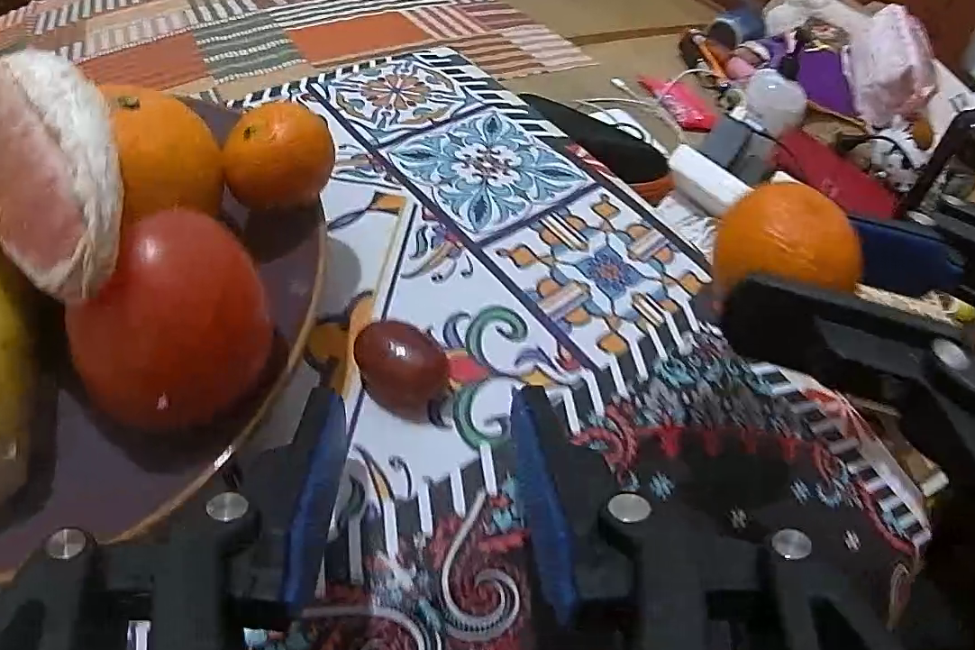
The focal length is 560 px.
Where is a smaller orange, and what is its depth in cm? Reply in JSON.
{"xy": [278, 154], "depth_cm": 14.6}
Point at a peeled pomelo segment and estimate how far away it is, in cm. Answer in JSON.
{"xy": [33, 168], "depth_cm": 8.7}
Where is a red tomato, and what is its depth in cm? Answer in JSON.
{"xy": [168, 316], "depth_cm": 9.6}
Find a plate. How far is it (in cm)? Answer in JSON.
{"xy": [87, 474], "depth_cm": 11.1}
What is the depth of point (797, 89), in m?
0.478
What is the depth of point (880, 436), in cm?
14.5
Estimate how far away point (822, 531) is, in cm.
12.1
